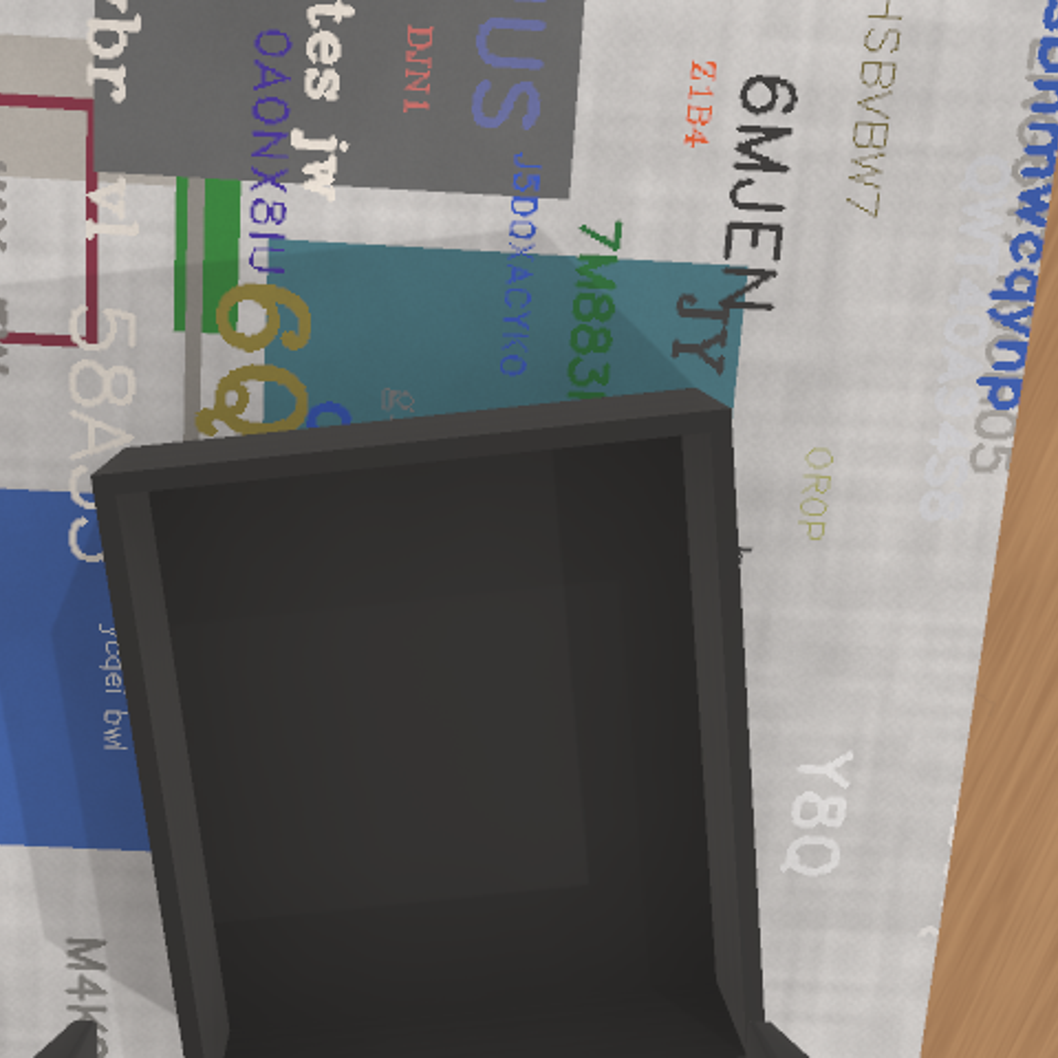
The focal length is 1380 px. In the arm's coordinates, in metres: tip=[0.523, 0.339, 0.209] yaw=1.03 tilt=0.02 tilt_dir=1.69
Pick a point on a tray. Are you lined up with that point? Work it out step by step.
Tray: pixel (446, 732)
Where the gripper would land: (415, 706)
Error right in the picture ≈ 0.007 m
Error up in the picture ≈ -0.005 m
Picture right, in the arm's axes = (cos(yaw), sin(yaw)) = (cos(1.03), sin(1.03)) = (0.515, 0.857)
Picture up, in the arm's axes = (-sin(yaw), cos(yaw)) = (-0.857, 0.515)
Move = error right × picture right + error up × picture up = 0.007 × (0.515, 0.857) + (-0.005) × (-0.857, 0.515) = (0.008, 0.003) m
New position = tip + move = (0.523, 0.339) + (0.008, 0.003) = (0.531, 0.342) m
Length of the move = √(0.008² + 0.003²) = 0.009 m
Lined up (within 0.02 m)? 0.009 < 0.02, so yes
